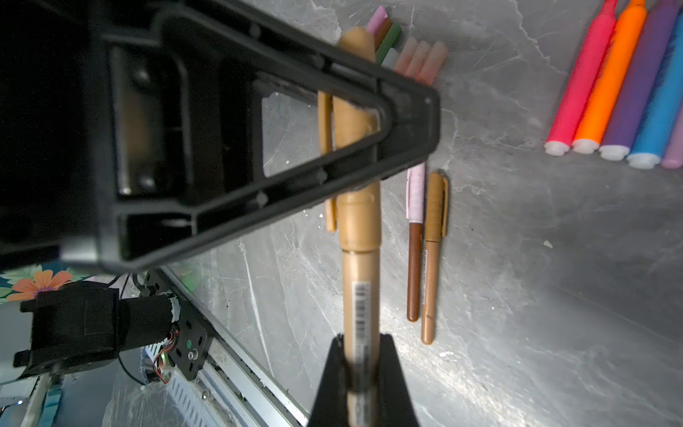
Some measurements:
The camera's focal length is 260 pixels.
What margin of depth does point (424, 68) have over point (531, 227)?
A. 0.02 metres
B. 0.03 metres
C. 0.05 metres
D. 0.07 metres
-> C
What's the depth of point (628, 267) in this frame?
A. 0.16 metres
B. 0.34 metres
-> A
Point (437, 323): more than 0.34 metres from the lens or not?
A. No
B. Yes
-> A
